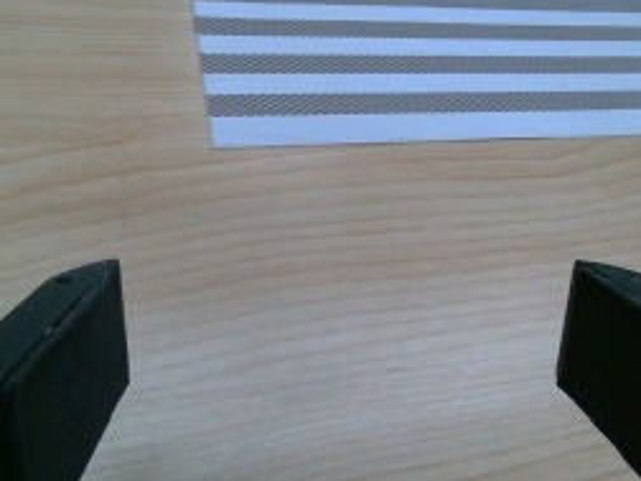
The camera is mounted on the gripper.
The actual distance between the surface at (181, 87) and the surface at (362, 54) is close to 0.076 m.
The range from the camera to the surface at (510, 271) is 0.179 m.
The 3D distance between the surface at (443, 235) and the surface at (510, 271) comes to 0.024 m.
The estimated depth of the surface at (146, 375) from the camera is 0.138 m.
